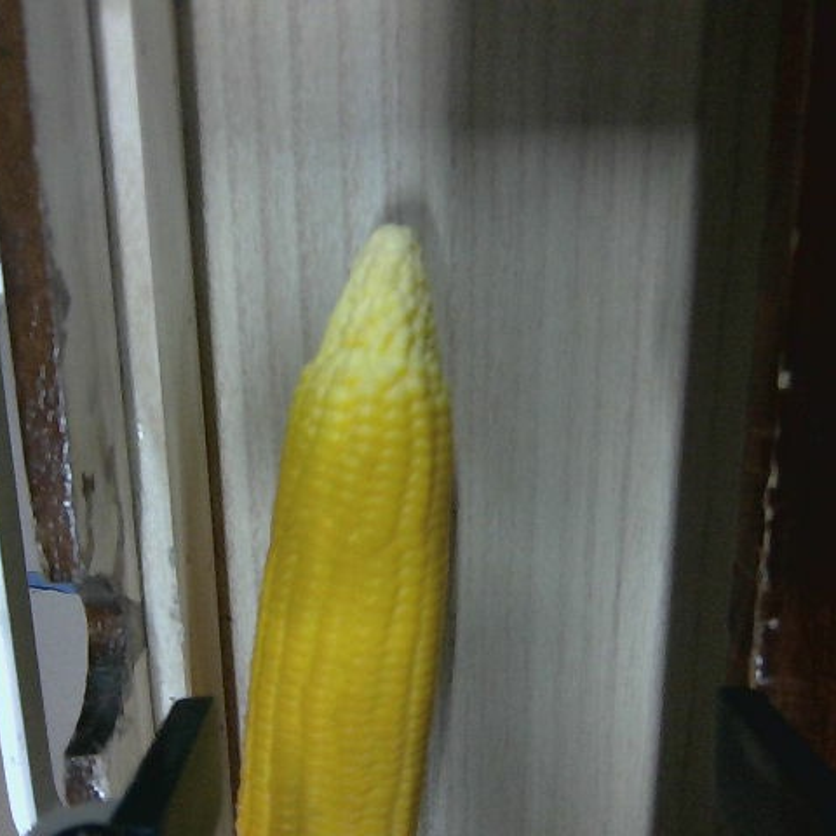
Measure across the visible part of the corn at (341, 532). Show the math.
Real size ≈ 4.7 cm
Opposite edges: (272, 524), (452, 547)
Size in the image = sqrt((452 - 272)^2 + (547 - 524)^2) = 181 px
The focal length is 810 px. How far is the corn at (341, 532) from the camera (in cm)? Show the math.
Depth = focal length * real size / size in the image = 810 * 4.7 / 181 = 21.0 cm
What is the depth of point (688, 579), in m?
0.224
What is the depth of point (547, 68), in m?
0.212
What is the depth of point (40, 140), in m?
0.156
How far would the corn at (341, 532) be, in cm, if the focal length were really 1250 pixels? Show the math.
Depth = focal length * real size / size in the image = 1250 * 4.7 / 181 = 32.5 cm
